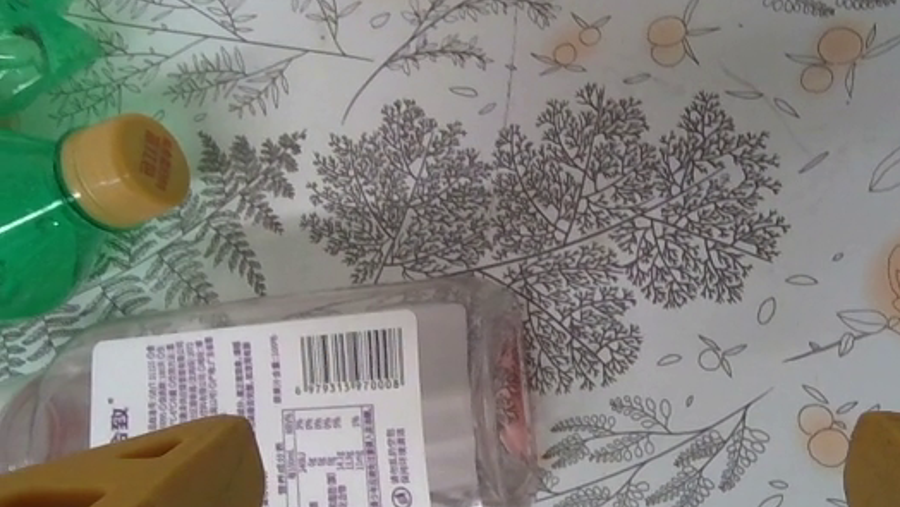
In the camera image, which way should you move to go from the green bottle near <42, 238> toward the white-labelled bottle near <291, 435>, left or right?
right
Suppose the green bottle near <42, 238> were carried across to the other side of the gripper. Would the gripper then be to the right of it, as the camera sees it?
no
Because of the white-labelled bottle near <291, 435>, which side of the frame is the safe lane, right or left?
right
If someone viewed this photo upside down, would the white-labelled bottle near <291, 435> look lower than the green bottle near <42, 238> to them?
no
